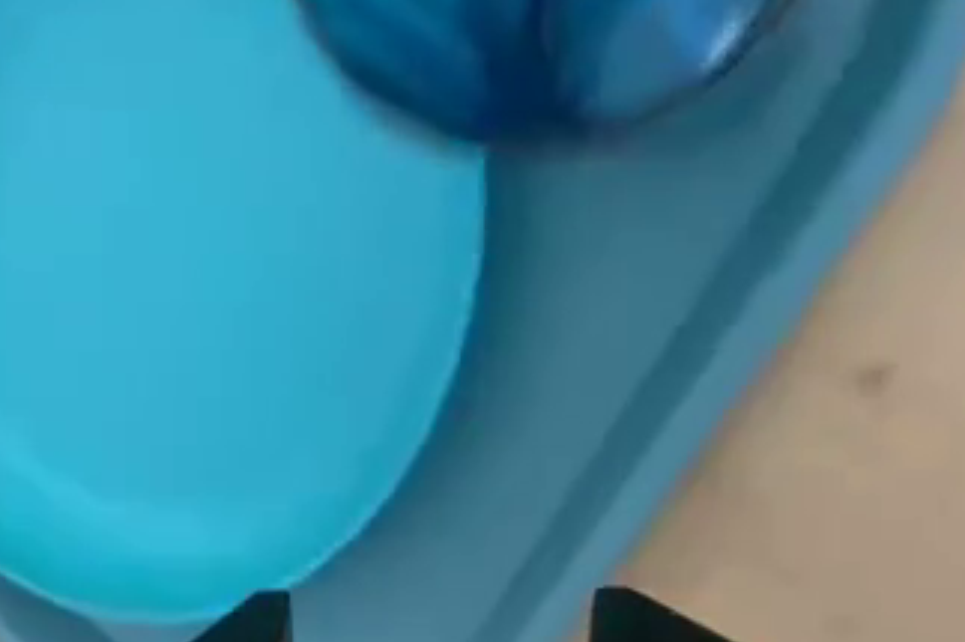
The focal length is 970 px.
Estimate how far the tray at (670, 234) sits to the left or right of the gripper tips. In centimeters, please. Tell me briefly. -> 7.3 cm right or so.
What's the z-distance of the tray from the camera in centimeters? Tell me briefly. -> Somewhere near 24.5 cm.
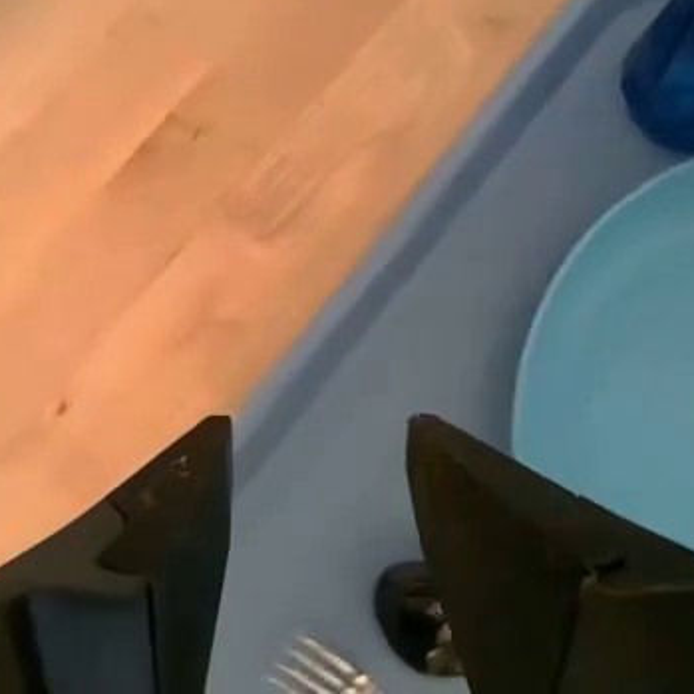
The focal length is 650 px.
Estimate how far the tray at (408, 348) sits to the left or right of the gripper tips. In centimeters, please. Tell me briefly. -> 5.1 cm right or so.
What's the z-distance of the fork from the camera in centimeters? Tell me briefly. -> Somewhere near 26.3 cm.
